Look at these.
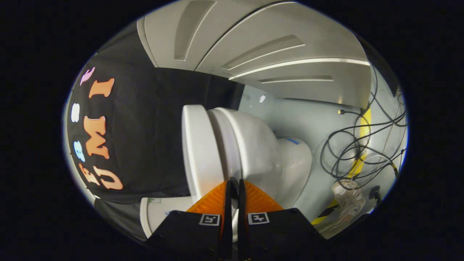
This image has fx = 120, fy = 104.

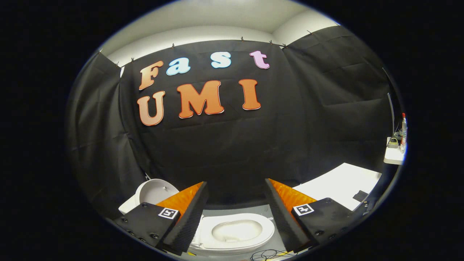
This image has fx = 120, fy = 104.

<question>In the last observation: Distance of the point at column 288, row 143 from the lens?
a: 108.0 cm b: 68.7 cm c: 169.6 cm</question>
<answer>a: 108.0 cm</answer>
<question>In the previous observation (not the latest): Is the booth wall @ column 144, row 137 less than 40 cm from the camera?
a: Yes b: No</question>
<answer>b: No</answer>
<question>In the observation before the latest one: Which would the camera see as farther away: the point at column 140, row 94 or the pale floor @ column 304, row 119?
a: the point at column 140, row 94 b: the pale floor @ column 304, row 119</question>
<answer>a: the point at column 140, row 94</answer>
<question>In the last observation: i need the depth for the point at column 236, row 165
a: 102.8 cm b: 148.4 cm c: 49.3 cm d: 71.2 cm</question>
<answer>a: 102.8 cm</answer>
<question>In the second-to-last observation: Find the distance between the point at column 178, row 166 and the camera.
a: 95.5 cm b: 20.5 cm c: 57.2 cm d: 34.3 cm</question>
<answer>a: 95.5 cm</answer>
